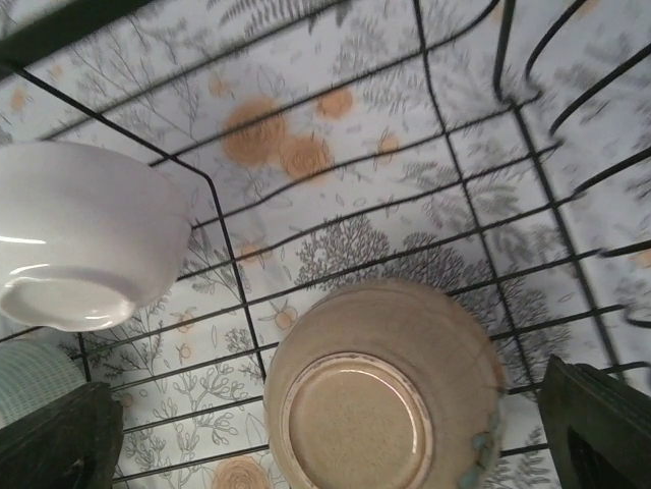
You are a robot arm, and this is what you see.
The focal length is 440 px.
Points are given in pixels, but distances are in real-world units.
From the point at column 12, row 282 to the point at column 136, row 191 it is 0.064 m.
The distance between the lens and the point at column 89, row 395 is 0.082 m.
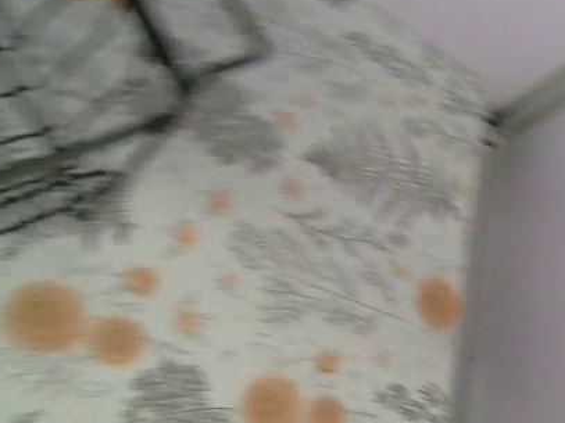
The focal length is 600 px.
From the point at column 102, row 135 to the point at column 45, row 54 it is 0.061 m.
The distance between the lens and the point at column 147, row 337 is 0.378 m.
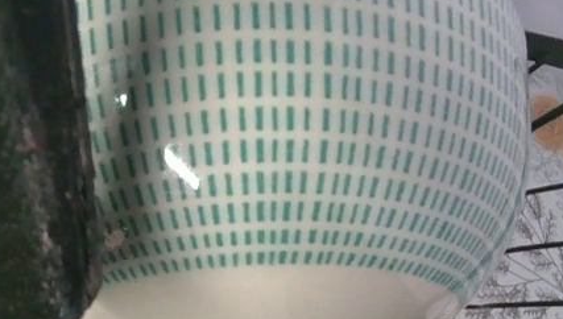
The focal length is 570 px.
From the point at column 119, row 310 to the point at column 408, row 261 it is 0.042 m.
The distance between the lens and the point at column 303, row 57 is 0.071 m.
